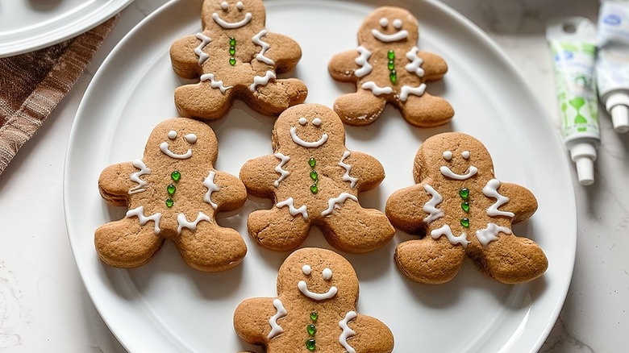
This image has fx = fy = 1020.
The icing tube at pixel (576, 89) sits 57.1 cm from the camera.
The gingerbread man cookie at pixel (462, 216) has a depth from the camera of 51.5 cm.
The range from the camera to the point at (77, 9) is 55.8 cm.
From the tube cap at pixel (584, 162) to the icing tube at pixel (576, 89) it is 4.4 cm.
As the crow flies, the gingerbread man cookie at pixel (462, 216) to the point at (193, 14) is 18.5 cm.
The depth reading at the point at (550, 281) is 52.0 cm.
